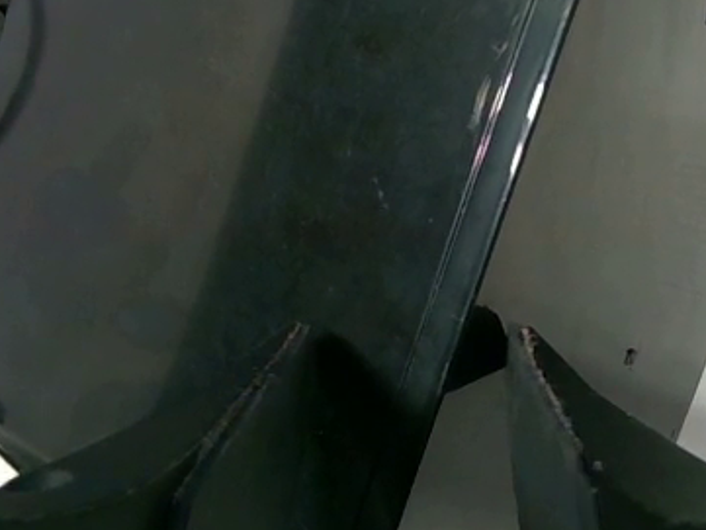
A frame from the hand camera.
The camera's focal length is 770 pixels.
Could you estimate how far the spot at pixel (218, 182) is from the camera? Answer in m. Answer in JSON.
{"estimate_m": 0.178}
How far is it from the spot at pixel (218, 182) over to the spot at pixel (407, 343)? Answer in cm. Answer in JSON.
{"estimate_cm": 6.4}
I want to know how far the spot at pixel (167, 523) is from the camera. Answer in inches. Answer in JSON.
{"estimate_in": 3.0}
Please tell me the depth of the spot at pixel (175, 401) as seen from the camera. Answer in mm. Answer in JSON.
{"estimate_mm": 180}
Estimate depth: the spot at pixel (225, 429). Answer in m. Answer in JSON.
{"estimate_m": 0.095}
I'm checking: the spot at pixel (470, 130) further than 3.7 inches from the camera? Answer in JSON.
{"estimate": true}
